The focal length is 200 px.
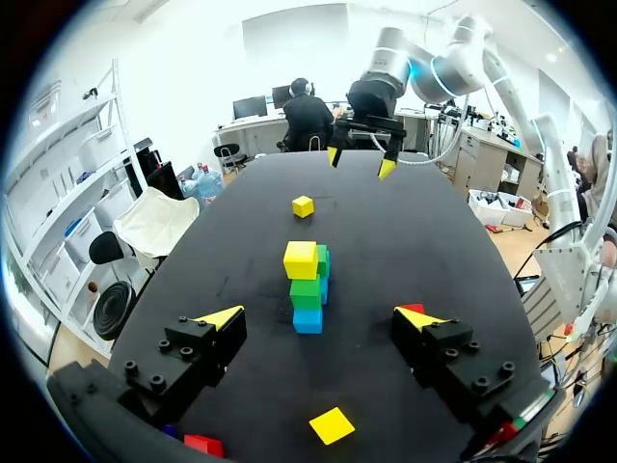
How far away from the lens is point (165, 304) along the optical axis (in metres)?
0.259

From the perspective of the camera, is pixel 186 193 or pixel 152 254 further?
pixel 186 193

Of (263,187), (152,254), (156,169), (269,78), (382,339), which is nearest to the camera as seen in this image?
(382,339)

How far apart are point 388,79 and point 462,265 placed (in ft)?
1.164

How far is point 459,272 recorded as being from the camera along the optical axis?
0.268 meters

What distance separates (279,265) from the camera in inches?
12.56

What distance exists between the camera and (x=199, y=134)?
2.096 metres

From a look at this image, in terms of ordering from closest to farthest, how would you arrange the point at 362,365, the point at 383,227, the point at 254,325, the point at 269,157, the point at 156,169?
the point at 362,365
the point at 254,325
the point at 383,227
the point at 269,157
the point at 156,169

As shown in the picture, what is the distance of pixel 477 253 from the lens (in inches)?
11.46

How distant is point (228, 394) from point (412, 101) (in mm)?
3187

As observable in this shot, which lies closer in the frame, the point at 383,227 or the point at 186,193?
the point at 383,227

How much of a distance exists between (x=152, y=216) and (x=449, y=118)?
9.492 ft

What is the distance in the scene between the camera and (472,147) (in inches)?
52.96

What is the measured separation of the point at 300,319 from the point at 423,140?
307.0 centimetres

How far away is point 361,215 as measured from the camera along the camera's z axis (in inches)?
15.89

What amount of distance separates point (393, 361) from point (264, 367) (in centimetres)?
14.9

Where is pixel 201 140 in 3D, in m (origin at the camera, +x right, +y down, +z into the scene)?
(-1.549, -1.268, 2.151)

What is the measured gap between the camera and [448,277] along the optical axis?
0.264 meters

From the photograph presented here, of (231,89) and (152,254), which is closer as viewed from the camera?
(152,254)

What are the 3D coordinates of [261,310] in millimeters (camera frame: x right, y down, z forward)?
(-77, 101, 257)

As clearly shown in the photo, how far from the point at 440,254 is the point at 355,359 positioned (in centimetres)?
22.5

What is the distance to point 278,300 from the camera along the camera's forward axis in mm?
268

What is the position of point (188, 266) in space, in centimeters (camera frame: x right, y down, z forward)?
(-24.6, 5.8, 32.7)
